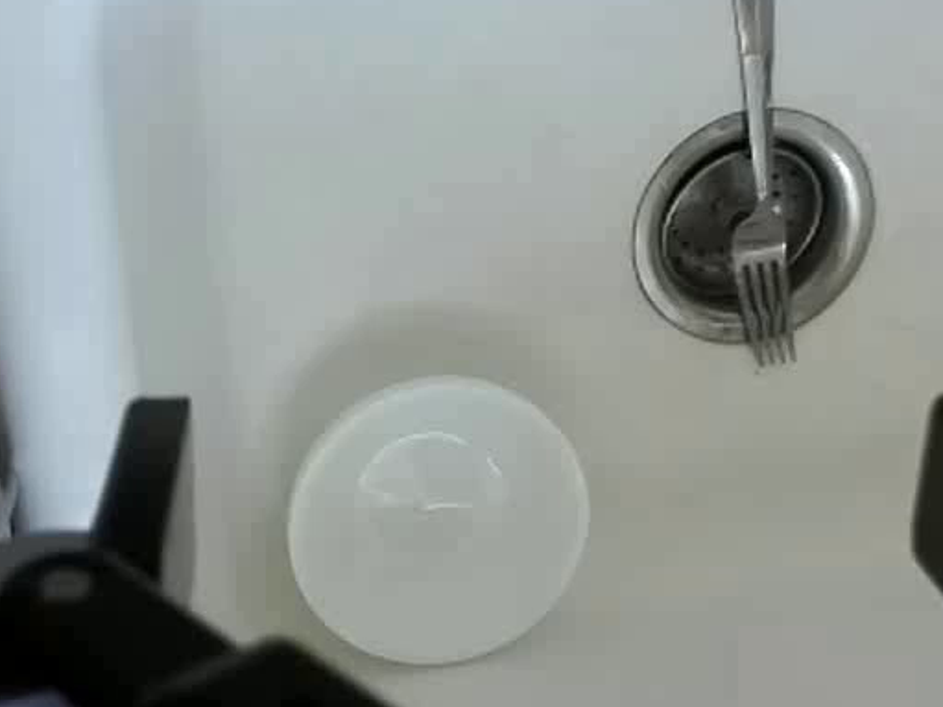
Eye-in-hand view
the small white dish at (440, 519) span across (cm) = 14.2
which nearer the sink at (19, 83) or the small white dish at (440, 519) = sink
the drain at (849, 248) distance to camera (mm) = 638
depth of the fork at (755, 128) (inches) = 24.1
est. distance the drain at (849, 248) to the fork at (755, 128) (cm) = 7.9
